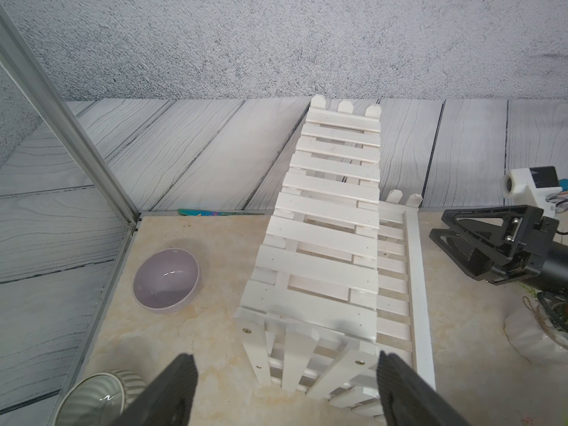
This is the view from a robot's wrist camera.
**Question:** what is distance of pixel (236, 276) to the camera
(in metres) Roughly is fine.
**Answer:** The depth is 0.48 metres.

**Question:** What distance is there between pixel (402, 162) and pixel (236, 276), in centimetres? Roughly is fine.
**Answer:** My estimate is 42 centimetres.

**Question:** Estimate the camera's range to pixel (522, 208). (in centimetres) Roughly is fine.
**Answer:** Roughly 26 centimetres.

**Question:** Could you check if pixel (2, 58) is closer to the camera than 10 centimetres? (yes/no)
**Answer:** no

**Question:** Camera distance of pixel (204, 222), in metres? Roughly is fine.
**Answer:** Somewhere near 0.56 metres.

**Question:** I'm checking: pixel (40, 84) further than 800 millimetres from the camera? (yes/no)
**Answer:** no

